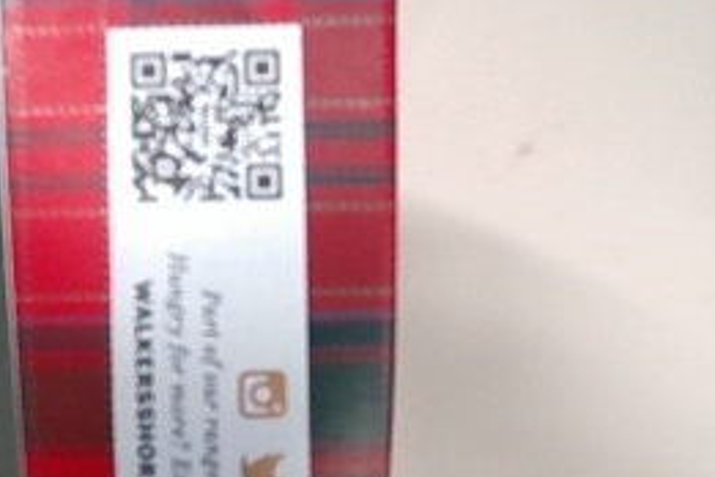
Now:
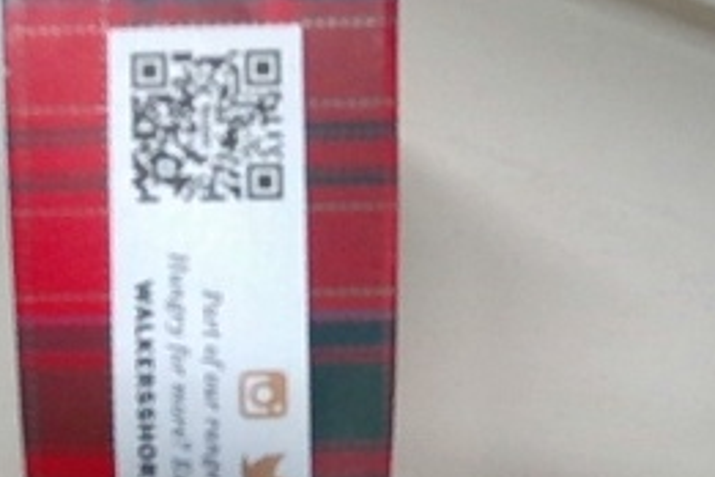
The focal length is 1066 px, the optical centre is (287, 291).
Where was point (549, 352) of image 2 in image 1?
out of view
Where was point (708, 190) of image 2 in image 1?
out of view
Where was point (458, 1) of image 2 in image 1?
out of view
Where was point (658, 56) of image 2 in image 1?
out of view
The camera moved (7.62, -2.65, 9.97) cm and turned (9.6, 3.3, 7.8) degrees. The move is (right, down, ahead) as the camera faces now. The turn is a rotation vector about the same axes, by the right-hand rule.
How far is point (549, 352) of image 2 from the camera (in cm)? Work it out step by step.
Match in image 1: out of view, so can't triangulate
Estimated depth ≈ 24.4 cm
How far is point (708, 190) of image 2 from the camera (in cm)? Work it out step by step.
Match in image 1: out of view, so can't triangulate
Estimated depth ≈ 24.6 cm
